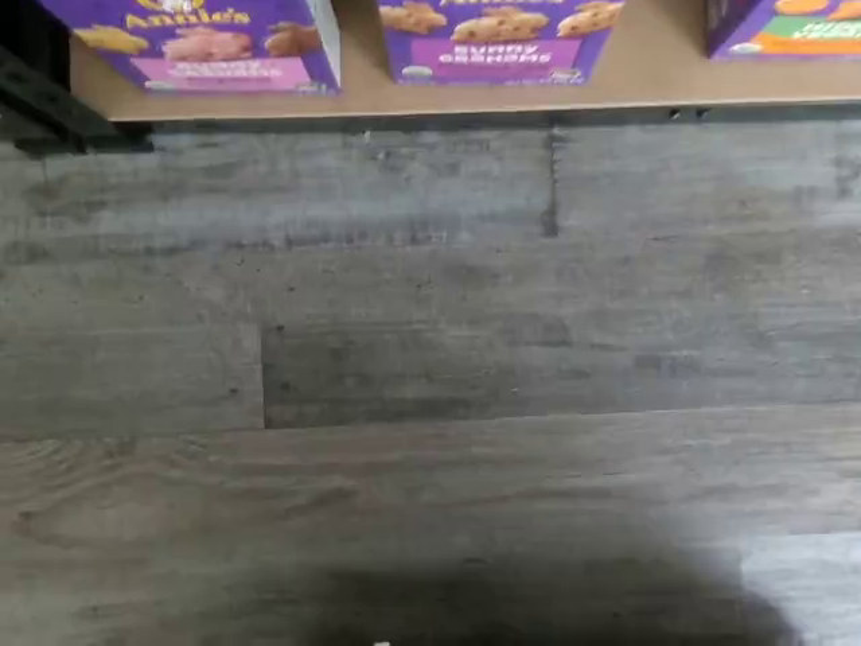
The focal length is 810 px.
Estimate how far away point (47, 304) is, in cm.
65.2
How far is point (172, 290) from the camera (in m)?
0.651
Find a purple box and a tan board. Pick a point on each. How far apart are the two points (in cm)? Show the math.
Purple box: at (444, 41), depth ≈ 50.0 cm
Tan board: at (655, 63), depth ≈ 58.2 cm
Difference across the image ≈ 15.1 cm
Depth difference = 58.2 - 50.0 = 8.2 cm
Total distance = sqrt(difference across the image^2 + depth difference^2) = sqrt(15.1^2 + 8.2^2) = 17.2 cm
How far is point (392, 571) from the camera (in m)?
0.635
